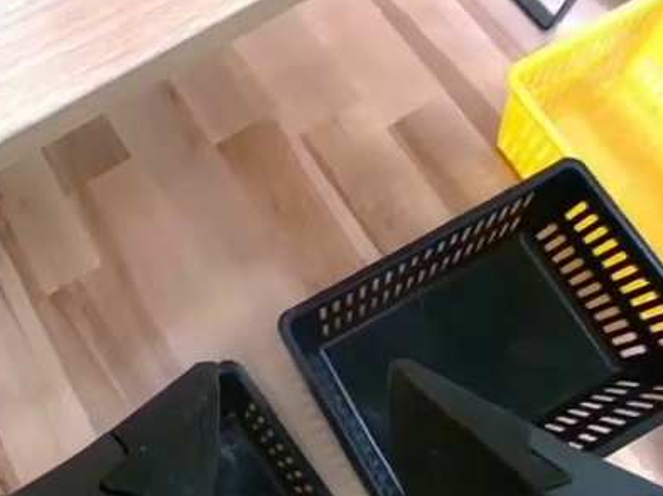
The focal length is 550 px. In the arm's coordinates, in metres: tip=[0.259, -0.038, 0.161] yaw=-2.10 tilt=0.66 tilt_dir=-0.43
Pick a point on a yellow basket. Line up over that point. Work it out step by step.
Yellow basket: pixel (650, 97)
Where the gripper would land: (306, 429)
Error right in the picture ≈ 0.204 m
Error up in the picture ≈ 0.186 m
Picture right, in the arm's axes = (cos(yaw), sin(yaw)) = (cos(-2.10), sin(-2.10)) = (-0.505, -0.863)
Picture up, in the arm's axes = (-sin(yaw), cos(yaw)) = (0.863, -0.505)
Move = error right × picture right + error up × picture up = 0.204 × (-0.505, -0.863) + 0.186 × (0.863, -0.505) = (0.057, -0.270) m
Goal = tip + move = (0.259, -0.038) + (0.057, -0.270) = (0.316, -0.308) m
Distance to move = √(0.057² + (-0.270)²) = 0.276 m
Lined up already (within 0.02 m)? 0.276 ≥ 0.02, so no
